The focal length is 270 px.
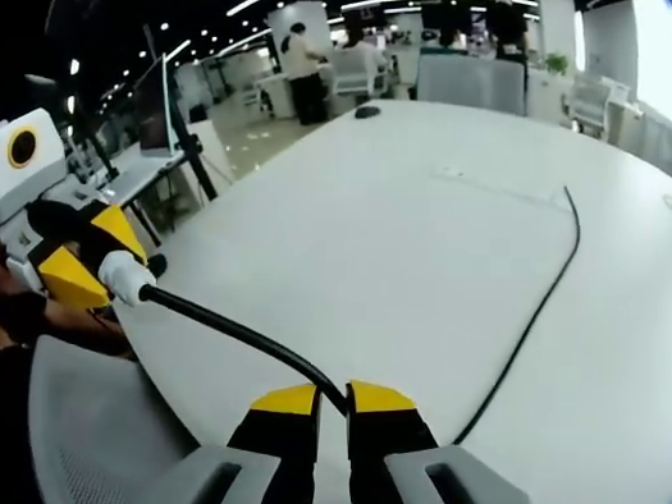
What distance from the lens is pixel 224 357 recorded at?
294 mm

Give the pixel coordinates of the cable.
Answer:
(241, 331)

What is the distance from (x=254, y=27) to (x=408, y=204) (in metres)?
6.288

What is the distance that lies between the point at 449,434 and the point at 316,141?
30.50 inches

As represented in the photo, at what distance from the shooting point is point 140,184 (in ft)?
1.463

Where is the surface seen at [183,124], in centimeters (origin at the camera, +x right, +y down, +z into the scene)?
(-40.7, -34.7, 59.0)

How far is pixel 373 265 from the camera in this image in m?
0.363

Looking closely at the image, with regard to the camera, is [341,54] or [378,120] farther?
[341,54]

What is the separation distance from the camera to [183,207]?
2208mm

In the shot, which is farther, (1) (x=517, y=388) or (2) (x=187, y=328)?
(2) (x=187, y=328)

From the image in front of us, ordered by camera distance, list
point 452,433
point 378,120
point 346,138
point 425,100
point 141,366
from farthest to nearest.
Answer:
point 425,100
point 378,120
point 346,138
point 141,366
point 452,433

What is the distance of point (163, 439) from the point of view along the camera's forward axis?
211 mm

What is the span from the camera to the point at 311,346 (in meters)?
0.290

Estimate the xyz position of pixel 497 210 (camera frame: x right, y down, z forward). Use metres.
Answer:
(0.272, -0.070, 0.396)

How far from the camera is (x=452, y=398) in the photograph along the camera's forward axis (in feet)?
0.707

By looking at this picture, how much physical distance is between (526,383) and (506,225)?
0.820 ft

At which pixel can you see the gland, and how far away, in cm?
(119, 274), 8.9 cm

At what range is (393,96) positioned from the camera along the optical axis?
9.915 feet

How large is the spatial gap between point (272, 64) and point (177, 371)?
231.66 inches
